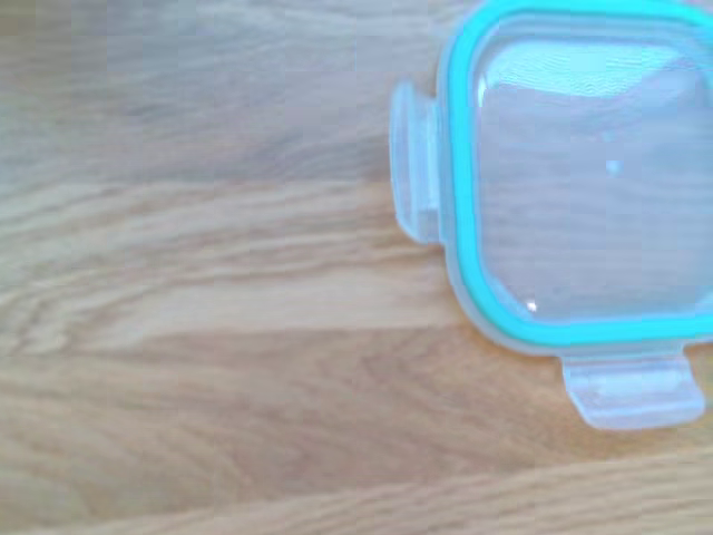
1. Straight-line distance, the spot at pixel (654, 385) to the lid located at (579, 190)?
0.078 m
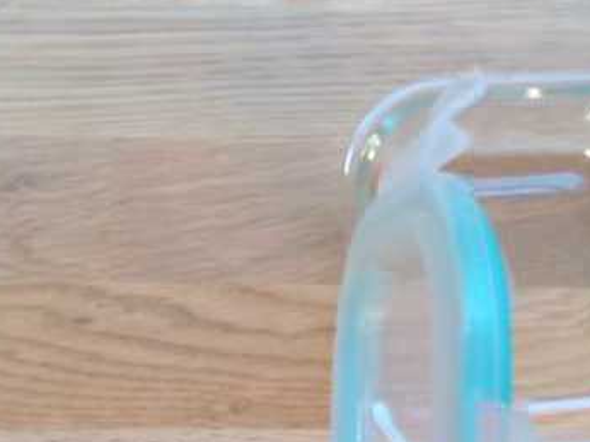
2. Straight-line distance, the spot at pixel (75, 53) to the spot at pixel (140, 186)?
0.054 m
